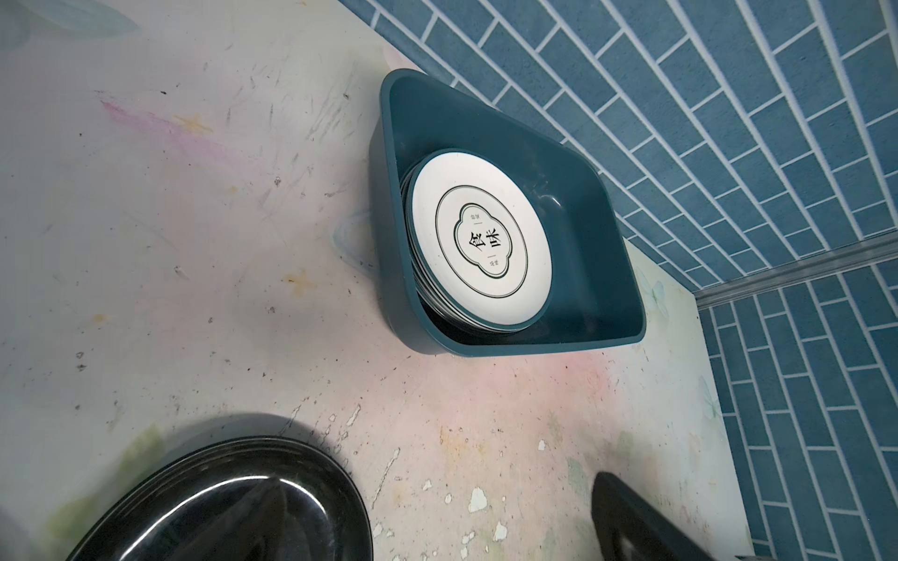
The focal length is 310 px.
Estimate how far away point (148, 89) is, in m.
0.230
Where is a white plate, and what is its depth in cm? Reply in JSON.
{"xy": [484, 246], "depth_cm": 30.4}
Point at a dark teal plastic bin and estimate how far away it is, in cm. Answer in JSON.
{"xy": [431, 118], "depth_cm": 32.8}
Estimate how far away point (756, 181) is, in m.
0.513
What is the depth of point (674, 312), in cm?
65.8
